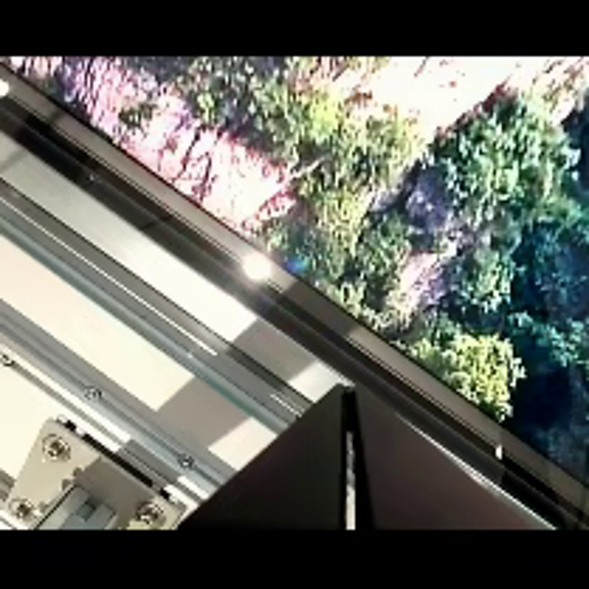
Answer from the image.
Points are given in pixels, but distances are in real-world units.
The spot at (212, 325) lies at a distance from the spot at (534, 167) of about 16.7 cm.
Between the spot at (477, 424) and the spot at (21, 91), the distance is 27.7 cm.
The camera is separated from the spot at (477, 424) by 32.8 cm.
